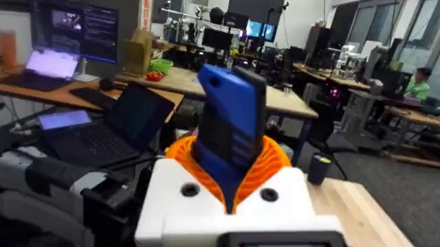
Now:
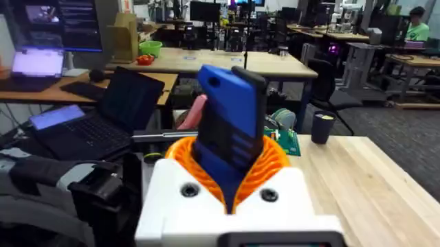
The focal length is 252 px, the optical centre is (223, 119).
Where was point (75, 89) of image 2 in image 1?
[83, 94]
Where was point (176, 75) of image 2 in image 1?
[182, 96]
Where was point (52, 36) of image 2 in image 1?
[71, 41]
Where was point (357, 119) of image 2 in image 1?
[352, 164]
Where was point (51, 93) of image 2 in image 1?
[59, 95]
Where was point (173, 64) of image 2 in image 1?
[180, 84]
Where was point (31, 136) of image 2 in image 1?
[38, 135]
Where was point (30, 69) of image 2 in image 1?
[43, 69]
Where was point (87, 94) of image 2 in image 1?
[95, 101]
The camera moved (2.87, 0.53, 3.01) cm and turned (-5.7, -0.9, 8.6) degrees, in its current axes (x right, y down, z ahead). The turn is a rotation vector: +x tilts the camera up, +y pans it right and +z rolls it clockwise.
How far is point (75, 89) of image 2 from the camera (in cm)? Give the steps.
In image 1: (83, 94)
Lens distortion: small
With the camera's turn undone = (83, 94) rotated by (5.7, 0.9, -8.6) degrees = (83, 90)
Disparity in x = 83 - 75 = 8 px, too small to triangulate
Depth by eye: about 143.2 cm
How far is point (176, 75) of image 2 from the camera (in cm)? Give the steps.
In image 1: (182, 96)
Lens distortion: small
With the camera's turn undone = (182, 96) rotated by (5.7, 0.9, -8.6) degrees = (181, 77)
Disparity in x = 181 - 176 = 5 px, too small to triangulate
Depth by eye: about 183.6 cm
